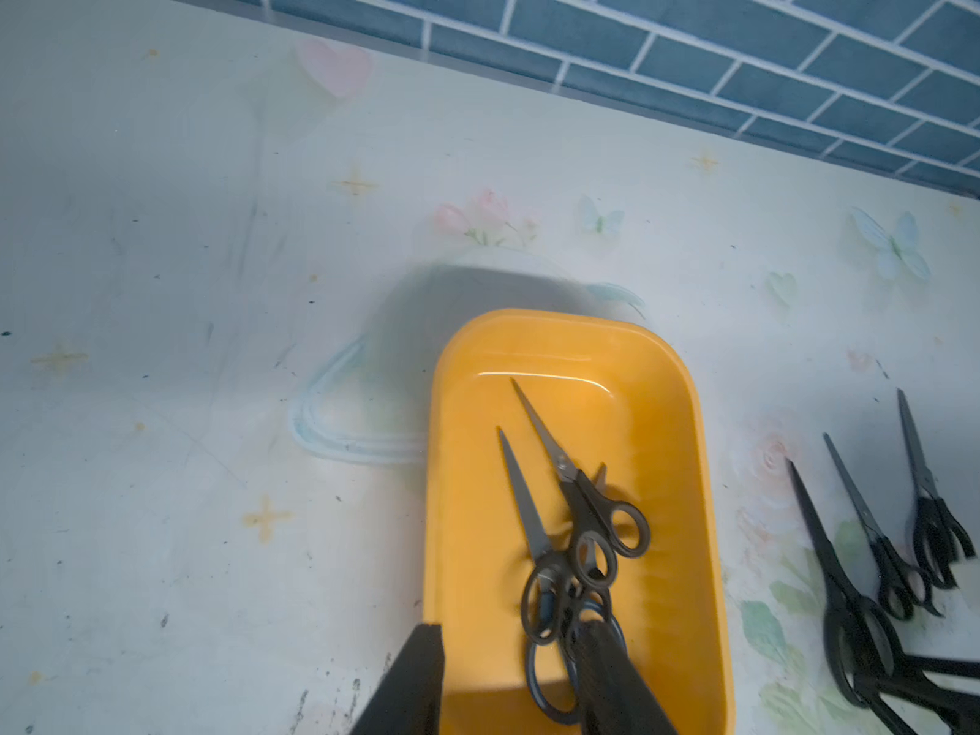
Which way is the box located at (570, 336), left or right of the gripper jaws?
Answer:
right
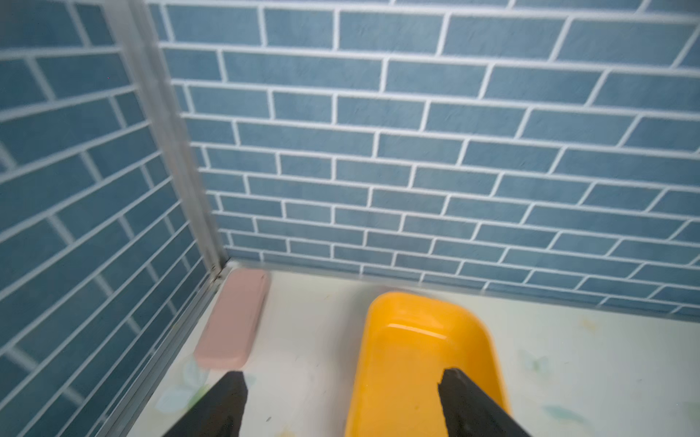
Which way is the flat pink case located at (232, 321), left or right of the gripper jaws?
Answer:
left
